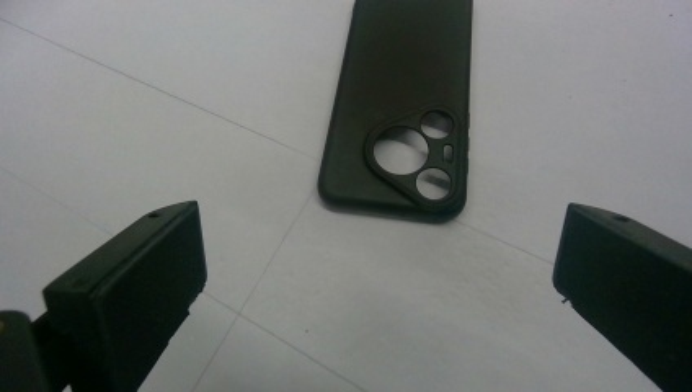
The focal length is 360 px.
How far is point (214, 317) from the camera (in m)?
0.178
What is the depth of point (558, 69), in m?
0.214
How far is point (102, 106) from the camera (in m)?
0.237
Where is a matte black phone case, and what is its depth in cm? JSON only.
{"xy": [407, 57], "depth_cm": 21.8}
